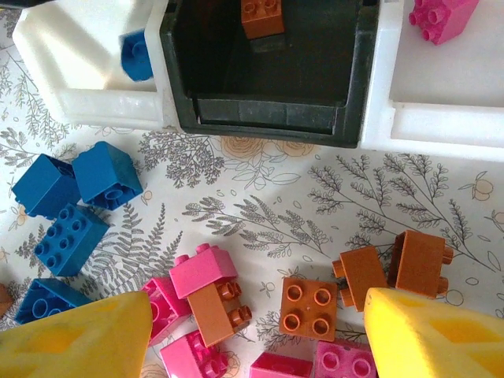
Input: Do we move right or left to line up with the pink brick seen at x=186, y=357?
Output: Left, judging by the image.
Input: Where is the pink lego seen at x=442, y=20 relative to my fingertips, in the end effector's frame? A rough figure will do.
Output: Using the gripper's own axes, the move from the fingertips to the pink lego seen at x=442, y=20 is 0.12 metres right, 0.09 metres up and 0.15 metres forward.
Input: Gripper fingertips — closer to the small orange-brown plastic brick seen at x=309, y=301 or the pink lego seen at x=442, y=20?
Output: The small orange-brown plastic brick is nearer.
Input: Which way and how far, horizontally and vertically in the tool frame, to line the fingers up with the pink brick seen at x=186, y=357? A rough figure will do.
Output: To line the gripper up with the pink brick seen at x=186, y=357 in its own frame, it should move 0.04 metres left and 0.09 metres down.
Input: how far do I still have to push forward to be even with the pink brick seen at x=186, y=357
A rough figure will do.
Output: Around 0.05 metres to go.
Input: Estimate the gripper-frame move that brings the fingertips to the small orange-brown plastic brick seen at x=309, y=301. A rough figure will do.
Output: Move the gripper 0.03 metres right, 0.06 metres down and 0.06 metres forward.
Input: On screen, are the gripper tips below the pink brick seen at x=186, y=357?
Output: No.
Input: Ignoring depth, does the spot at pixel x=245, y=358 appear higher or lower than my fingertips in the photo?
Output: The spot at pixel x=245, y=358 is lower in the photo.
